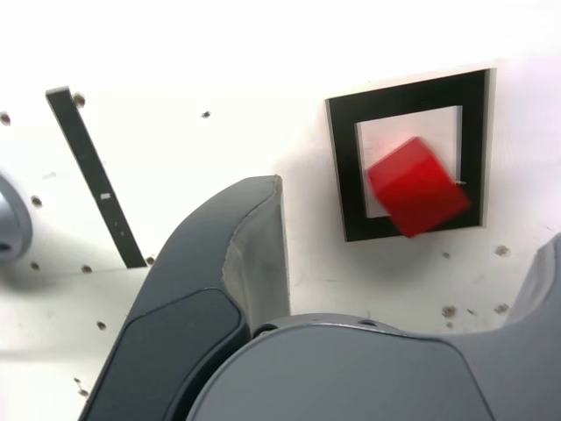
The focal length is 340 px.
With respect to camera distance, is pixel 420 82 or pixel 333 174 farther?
pixel 333 174

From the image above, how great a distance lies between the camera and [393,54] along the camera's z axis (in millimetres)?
202

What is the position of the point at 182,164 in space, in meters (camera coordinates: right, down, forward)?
(-0.069, -0.034, 0.248)

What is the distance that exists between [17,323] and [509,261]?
455 mm

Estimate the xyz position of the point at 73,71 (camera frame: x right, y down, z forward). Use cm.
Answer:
(-13.8, -9.4, 22.8)

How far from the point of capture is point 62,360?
36.5 cm

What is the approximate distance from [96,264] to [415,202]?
26.4 cm

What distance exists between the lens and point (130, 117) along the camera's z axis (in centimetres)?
23.7

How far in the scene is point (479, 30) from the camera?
19.1 centimetres

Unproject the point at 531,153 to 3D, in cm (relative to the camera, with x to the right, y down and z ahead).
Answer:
(16.3, -3.7, 21.7)

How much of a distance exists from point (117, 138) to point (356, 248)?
0.194 meters

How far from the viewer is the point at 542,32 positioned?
189 millimetres

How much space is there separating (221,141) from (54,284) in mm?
219

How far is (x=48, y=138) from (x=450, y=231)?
30.3 centimetres

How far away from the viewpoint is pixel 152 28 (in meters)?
0.211

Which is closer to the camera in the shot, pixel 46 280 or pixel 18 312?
pixel 46 280

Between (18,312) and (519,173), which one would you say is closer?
(519,173)

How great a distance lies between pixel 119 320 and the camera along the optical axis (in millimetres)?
327

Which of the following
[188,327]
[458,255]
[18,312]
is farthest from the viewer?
[18,312]

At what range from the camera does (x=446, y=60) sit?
0.656 feet

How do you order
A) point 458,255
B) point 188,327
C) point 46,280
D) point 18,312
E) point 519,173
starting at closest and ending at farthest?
1. point 188,327
2. point 519,173
3. point 458,255
4. point 46,280
5. point 18,312

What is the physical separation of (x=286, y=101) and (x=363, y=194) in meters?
0.083

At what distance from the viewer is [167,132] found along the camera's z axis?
0.239m
